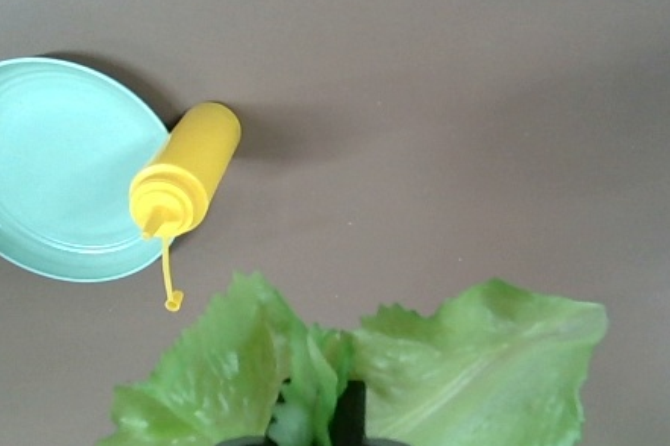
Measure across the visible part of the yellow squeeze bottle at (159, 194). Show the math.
Actual size ≈ 4.7 cm
Endpoints: (131, 184), (207, 211)
Size in pixels = √((207 - 131)² + (211 - 184)²) = 81 px
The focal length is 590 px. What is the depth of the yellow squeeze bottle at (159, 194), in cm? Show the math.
Depth = focal length · actual size / size in pixels = 590 · 4.7 / 81 = 34.2 cm
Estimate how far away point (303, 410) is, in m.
0.139
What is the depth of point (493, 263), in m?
0.546
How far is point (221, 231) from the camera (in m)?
0.525
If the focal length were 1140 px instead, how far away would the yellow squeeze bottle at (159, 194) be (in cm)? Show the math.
Depth = focal length · actual size / size in pixels = 1140 · 4.7 / 81 = 66.1 cm
